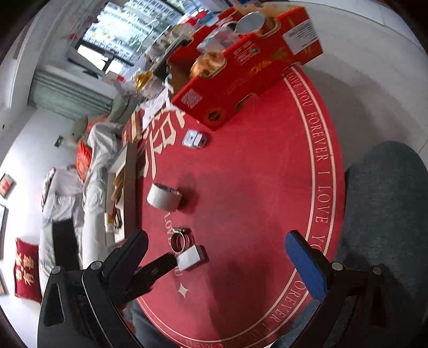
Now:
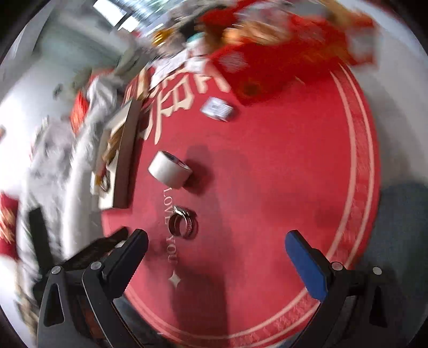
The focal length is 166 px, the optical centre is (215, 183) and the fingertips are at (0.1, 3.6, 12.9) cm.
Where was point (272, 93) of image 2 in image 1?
[234, 113]
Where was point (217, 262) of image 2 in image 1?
[214, 267]
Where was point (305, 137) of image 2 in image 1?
[266, 144]
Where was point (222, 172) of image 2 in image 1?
[206, 191]
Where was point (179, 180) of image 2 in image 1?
[173, 205]
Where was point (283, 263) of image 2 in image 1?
[268, 257]
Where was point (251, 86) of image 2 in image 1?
[213, 113]
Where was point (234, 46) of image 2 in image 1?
[188, 83]
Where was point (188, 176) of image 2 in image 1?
[180, 200]
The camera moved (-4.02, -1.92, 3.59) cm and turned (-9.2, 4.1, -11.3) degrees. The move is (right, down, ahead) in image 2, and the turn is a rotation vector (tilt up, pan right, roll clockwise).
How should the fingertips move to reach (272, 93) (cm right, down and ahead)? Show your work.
Same point in image 1: (234, 113)
Lens distortion: too large to triangulate
Depth by eye ≈ 19.9 cm
Right of the camera ≈ 8.0 cm
Down from the camera ≈ -12.6 cm
From the fingertips = (right, down, depth) - fingertips = (8.0, -12.6, 19.9) - (0.1, 3.6, 12.9) = (7.9, -16.2, 7.0) cm
Would the fingertips close on that exact spot? no
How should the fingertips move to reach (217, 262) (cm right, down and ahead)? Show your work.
Same point in image 1: (214, 267)
Lens distortion: too large to triangulate
Depth by eye ≈ 18.7 cm
Right of the camera ≈ 0.2 cm
Down from the camera ≈ 9.7 cm
From the fingertips = (right, down, depth) - fingertips = (0.2, 9.7, 18.7) - (0.1, 3.6, 12.9) = (0.1, 6.1, 5.8) cm
Would the fingertips close on that exact spot? no
